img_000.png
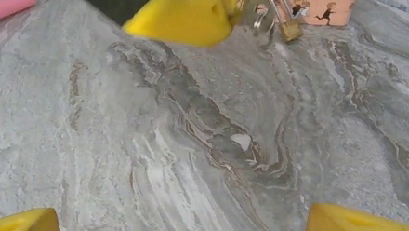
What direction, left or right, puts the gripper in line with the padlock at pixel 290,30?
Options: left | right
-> right
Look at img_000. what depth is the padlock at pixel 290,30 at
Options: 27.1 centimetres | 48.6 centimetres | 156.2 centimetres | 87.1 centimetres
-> 48.6 centimetres
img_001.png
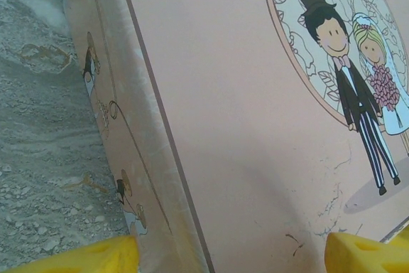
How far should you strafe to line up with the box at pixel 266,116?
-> 1.3 centimetres to the right.
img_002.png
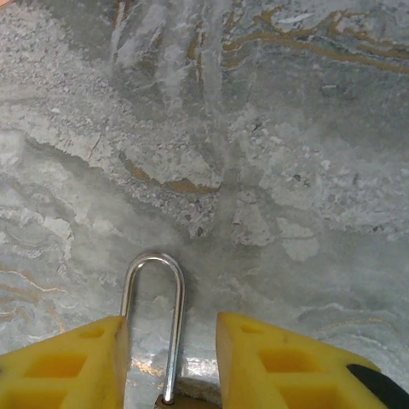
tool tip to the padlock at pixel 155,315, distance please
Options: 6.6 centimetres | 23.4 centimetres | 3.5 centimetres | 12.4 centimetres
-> 3.5 centimetres
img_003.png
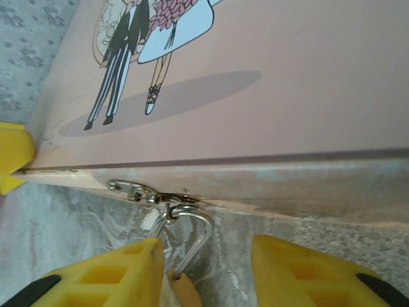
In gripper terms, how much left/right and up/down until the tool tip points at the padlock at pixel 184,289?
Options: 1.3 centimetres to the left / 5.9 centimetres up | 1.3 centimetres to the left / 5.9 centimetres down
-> 1.3 centimetres to the left / 5.9 centimetres down
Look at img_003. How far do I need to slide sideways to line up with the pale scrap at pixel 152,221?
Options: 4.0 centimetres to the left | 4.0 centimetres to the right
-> 4.0 centimetres to the left
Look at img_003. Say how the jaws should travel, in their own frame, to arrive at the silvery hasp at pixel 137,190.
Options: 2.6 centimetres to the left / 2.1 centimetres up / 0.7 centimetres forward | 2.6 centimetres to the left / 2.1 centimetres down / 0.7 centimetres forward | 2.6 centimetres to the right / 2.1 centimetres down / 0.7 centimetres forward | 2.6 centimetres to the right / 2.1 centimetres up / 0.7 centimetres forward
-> 2.6 centimetres to the left / 2.1 centimetres up / 0.7 centimetres forward
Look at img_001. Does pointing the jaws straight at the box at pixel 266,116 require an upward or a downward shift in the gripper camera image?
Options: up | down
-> up
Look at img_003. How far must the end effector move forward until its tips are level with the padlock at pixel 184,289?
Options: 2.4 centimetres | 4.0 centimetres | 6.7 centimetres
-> 2.4 centimetres
